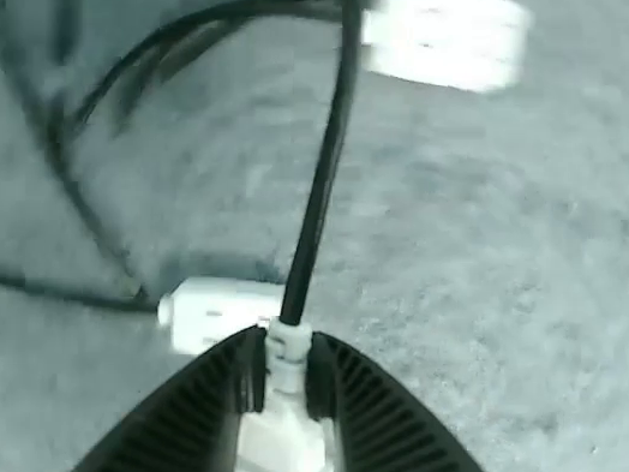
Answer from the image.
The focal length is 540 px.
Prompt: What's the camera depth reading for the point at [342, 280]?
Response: 232 mm

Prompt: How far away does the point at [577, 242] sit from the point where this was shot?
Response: 222 mm

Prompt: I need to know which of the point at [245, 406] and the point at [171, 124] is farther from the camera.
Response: The point at [171, 124]

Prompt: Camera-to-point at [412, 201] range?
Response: 220 mm

